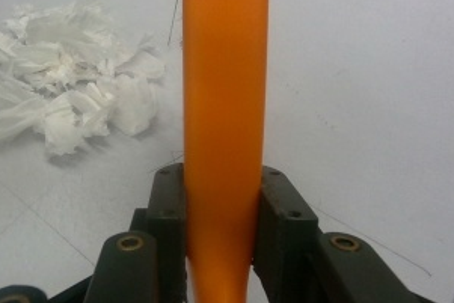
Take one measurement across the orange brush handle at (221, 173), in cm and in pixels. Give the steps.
Actual span ≈ 2.0 cm
Opposite edges: (184, 173), (260, 173)
Span in pixels = 260 - 184 = 76 px
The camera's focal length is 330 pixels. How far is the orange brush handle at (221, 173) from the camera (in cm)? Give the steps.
Depth = focal length × actual span / span in pixels = 330 × 2.0 / 76 = 8.7 cm
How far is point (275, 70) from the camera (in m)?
0.229
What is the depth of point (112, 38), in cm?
26.1
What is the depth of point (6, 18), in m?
0.294
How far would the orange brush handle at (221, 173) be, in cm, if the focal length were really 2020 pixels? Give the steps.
Depth = focal length × actual span / span in pixels = 2020 × 2.0 / 76 = 53.2 cm
